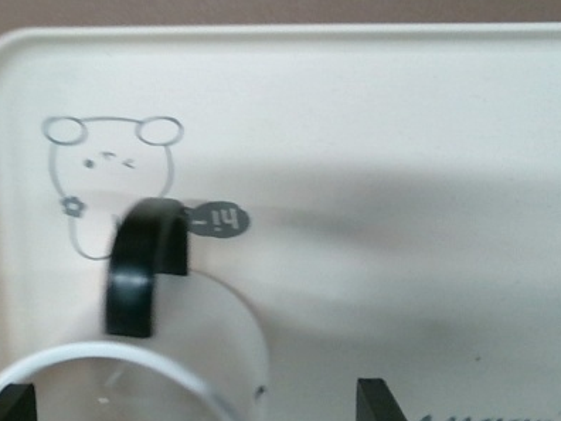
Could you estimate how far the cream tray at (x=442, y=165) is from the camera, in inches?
9
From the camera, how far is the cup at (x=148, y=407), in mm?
248
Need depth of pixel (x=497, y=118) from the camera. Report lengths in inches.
9
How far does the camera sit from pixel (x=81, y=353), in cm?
16
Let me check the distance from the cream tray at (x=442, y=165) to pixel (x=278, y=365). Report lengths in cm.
11
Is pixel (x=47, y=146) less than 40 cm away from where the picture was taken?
yes
